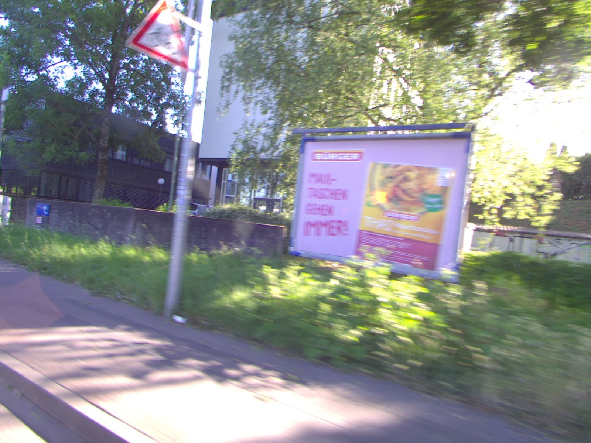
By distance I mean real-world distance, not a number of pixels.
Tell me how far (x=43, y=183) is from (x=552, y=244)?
3016 cm

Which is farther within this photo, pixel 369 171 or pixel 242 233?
pixel 242 233

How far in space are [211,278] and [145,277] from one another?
1051 millimetres

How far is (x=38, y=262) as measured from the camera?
6851mm

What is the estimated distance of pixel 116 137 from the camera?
82.9 feet

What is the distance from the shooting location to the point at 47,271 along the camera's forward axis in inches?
256

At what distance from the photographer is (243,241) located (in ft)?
30.2

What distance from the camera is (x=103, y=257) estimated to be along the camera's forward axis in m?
6.99

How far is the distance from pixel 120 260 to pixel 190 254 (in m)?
2.07

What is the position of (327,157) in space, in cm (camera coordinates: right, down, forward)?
(75, -144, 864)

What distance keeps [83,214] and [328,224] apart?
255 inches

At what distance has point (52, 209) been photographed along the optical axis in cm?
1027

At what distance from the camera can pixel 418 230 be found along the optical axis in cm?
755

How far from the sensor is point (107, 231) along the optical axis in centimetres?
900

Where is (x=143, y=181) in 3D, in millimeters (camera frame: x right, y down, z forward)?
(-13017, -3268, 30968)

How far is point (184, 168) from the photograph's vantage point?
4.80m

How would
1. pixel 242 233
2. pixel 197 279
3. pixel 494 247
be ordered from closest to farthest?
pixel 197 279, pixel 242 233, pixel 494 247

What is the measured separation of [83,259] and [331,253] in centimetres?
510

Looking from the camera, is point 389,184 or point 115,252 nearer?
point 115,252

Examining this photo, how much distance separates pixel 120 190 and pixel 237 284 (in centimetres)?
2741

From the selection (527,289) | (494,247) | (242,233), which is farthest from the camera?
(494,247)

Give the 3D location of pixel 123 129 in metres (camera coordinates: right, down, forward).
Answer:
(-11.42, -5.89, 24.02)
